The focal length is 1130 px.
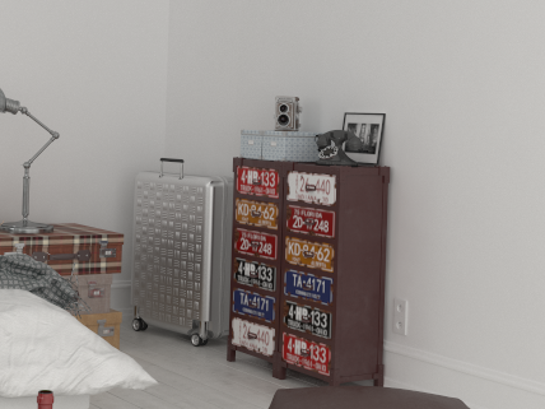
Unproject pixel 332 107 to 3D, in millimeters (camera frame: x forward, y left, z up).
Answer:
(5077, -266, 433)

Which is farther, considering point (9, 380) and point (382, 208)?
point (382, 208)

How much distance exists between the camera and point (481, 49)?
14.4ft

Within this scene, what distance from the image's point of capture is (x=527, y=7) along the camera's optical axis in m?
4.20

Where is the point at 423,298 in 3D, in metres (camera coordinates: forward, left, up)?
(4.66, -0.59, -0.37)

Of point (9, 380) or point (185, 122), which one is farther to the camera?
point (185, 122)

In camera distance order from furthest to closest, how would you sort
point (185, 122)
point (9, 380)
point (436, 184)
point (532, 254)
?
point (185, 122) → point (436, 184) → point (532, 254) → point (9, 380)

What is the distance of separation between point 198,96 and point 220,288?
1.07 metres

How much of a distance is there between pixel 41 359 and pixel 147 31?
3.14m

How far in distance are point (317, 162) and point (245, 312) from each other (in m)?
0.82

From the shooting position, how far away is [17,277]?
368 cm

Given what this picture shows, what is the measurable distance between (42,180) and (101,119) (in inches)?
18.4

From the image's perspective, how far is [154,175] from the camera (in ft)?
18.8

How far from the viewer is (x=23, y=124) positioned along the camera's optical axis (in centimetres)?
570

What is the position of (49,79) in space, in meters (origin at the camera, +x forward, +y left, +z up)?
(5.76, 1.16, 0.65)

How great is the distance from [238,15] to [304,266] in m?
1.40

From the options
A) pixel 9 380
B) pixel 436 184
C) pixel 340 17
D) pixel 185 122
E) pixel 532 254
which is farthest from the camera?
pixel 185 122

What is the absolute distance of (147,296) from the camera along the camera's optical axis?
577 cm

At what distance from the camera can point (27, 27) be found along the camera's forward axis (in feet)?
18.6

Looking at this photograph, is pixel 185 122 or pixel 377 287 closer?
pixel 377 287

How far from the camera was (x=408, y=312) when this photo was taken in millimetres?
4734

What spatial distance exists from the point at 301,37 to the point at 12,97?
153 cm

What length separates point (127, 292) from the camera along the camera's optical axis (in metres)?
6.15
